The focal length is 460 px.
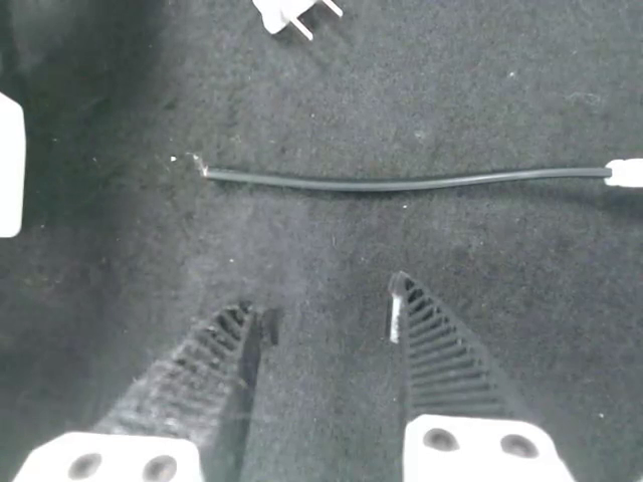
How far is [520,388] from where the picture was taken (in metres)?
0.154

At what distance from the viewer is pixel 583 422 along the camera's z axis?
15.2cm

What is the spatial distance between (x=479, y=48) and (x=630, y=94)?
52 millimetres

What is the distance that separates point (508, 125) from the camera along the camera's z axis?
15.6 cm

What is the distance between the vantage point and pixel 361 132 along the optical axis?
6.31 inches

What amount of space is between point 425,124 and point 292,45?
5.5 cm

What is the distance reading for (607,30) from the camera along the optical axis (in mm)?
155

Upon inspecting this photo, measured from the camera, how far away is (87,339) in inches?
6.52

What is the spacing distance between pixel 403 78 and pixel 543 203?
0.210ft

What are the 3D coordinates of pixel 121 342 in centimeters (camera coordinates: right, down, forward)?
(-7.0, 3.9, 16.5)

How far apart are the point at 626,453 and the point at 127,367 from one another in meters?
0.174

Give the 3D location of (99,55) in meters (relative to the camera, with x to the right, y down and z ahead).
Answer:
(-0.078, -0.065, 0.166)

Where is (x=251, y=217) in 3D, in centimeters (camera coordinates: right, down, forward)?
(-2.3, -0.6, 16.2)

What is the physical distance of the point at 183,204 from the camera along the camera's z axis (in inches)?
6.45

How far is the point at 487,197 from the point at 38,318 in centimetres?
16.6

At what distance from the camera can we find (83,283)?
16.6 centimetres

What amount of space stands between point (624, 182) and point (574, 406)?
75 mm

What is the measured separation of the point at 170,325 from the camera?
0.538 ft
